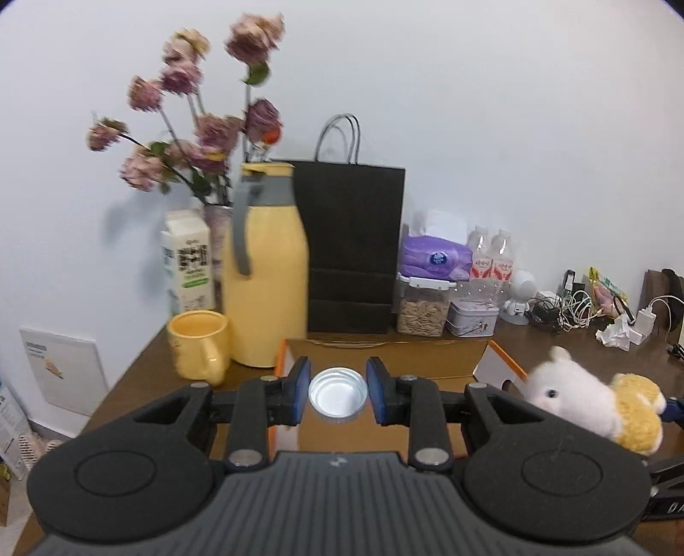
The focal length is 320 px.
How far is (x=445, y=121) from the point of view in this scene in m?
0.626

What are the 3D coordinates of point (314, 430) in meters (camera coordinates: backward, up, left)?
(-0.368, -0.179, 0.031)

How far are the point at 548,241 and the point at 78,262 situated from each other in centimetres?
129.3

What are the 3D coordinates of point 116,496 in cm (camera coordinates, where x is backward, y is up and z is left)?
(-3.9, -3.9, 4.2)

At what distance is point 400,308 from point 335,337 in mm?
142

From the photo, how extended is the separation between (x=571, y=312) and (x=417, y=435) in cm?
89.8

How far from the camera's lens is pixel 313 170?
0.554 meters

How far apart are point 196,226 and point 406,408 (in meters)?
0.523

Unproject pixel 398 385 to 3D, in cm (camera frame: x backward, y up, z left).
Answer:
(-10.6, -3.5, -2.0)

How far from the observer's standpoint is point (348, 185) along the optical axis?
0.561 meters

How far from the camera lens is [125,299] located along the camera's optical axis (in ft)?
2.307

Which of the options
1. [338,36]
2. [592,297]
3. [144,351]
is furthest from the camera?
[592,297]

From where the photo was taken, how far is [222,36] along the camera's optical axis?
525 mm

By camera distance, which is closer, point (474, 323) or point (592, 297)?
point (474, 323)

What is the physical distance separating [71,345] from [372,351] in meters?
0.928

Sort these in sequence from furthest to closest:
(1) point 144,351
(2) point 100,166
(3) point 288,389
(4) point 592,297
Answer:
(4) point 592,297 → (2) point 100,166 → (1) point 144,351 → (3) point 288,389

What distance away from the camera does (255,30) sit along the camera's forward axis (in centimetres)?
28.8

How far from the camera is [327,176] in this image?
558mm

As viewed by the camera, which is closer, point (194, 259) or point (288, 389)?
point (288, 389)

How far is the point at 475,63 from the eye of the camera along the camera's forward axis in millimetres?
578

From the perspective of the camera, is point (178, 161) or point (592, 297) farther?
point (592, 297)

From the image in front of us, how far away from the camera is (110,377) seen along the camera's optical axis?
0.776 meters

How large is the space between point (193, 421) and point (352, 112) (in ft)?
2.229
